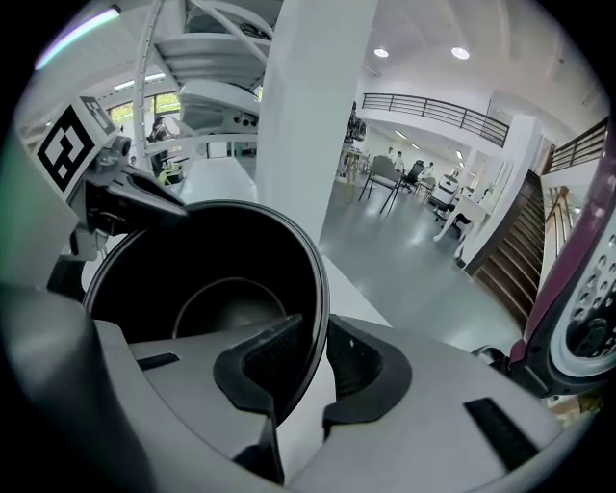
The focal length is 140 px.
distance to the surface at (x=378, y=247) minus distance to the surface at (x=347, y=302) (m): 1.17
distance from camera to the surface at (x=424, y=154) (m): 3.67
the surface at (x=368, y=179) depth from viewpoint (m): 2.10
closer to camera (the surface at (x=426, y=262) vs the surface at (x=413, y=283)): surface at (x=413, y=283)
measured depth of the surface at (x=320, y=271) (m): 0.12
Euclidean distance the surface at (x=426, y=262) to the surface at (x=368, y=179) (m): 1.48
Euclidean distance the surface at (x=413, y=283) to the surface at (x=347, y=302) (m): 1.23
